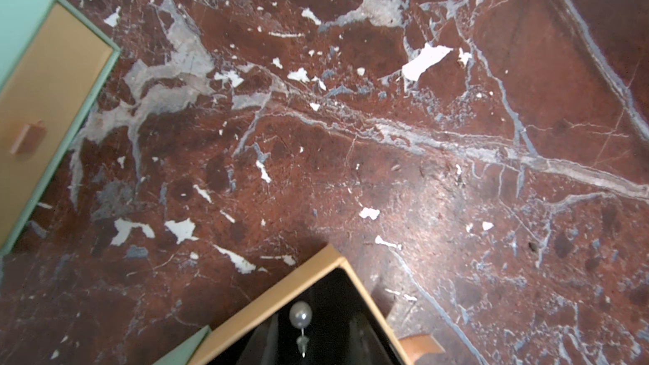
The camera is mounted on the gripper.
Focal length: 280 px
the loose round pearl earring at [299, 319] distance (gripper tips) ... 6 mm.
